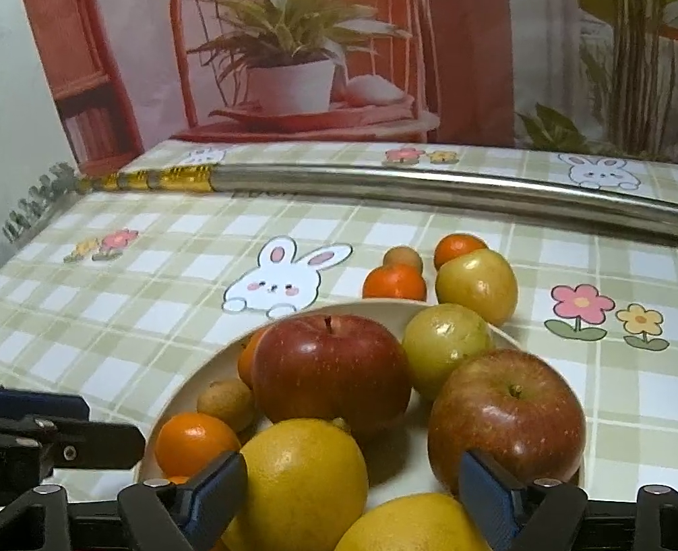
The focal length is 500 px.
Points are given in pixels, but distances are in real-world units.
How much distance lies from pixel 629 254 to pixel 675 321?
0.075 metres

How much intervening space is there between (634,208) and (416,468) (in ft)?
0.858

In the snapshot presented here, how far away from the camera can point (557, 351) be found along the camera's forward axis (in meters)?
0.263

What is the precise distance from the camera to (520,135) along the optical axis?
68.9 centimetres

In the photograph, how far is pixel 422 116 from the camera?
724mm

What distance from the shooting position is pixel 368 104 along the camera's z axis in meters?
0.735

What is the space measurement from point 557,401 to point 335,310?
0.143 m

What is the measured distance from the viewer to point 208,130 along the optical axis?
0.840m

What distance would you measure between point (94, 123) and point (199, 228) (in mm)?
610

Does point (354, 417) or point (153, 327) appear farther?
point (153, 327)

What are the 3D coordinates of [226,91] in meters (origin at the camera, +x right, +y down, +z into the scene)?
(-0.185, -0.307, 0.785)

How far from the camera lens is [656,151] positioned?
0.611 meters

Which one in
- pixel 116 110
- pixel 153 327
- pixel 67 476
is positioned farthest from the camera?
pixel 116 110

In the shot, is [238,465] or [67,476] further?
[67,476]

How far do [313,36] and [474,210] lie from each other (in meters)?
0.444

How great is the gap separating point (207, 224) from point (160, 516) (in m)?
0.399

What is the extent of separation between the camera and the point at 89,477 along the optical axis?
239 millimetres

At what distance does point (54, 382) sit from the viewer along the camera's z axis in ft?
1.014

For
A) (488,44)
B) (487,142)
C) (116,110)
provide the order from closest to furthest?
(488,44) → (487,142) → (116,110)

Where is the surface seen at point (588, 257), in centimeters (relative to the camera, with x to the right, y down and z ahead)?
(17.6, -1.6, 32.8)

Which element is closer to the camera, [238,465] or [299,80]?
[238,465]

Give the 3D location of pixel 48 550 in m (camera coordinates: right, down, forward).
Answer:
(-0.044, 0.039, 0.058)

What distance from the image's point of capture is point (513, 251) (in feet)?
1.141
